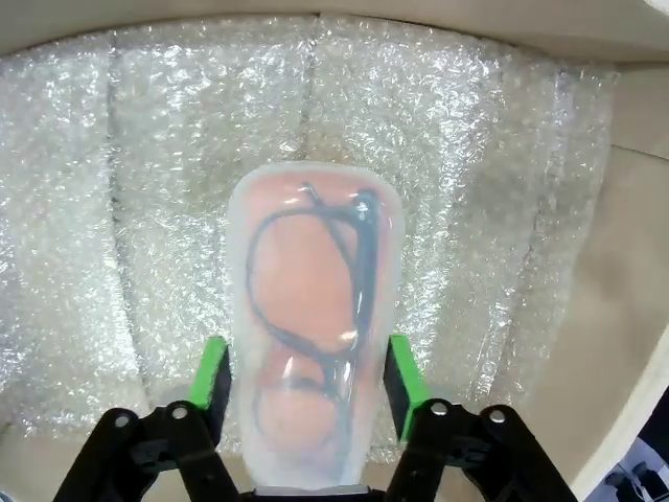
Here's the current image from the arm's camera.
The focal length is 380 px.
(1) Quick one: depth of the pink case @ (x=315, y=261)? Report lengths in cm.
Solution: 12.4 centimetres.
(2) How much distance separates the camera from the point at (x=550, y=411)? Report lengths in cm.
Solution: 15.8 centimetres.
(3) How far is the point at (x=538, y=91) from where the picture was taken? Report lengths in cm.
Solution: 13.5 centimetres.
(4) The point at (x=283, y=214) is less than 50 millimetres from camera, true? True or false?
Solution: False.
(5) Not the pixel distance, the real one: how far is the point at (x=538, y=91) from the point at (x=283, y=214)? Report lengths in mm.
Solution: 121 millimetres.
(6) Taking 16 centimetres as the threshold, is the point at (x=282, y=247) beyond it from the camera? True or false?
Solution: False.
